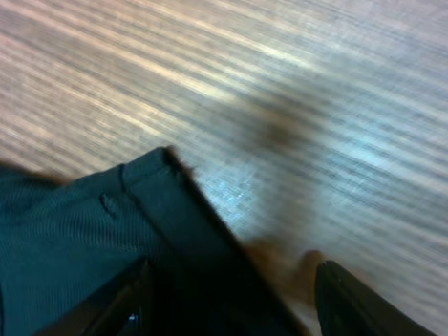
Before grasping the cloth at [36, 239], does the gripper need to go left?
yes
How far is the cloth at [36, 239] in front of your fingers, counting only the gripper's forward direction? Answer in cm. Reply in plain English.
The forward distance from the fingertips along the tool axis to the cloth at [36, 239] is 1.4 cm.
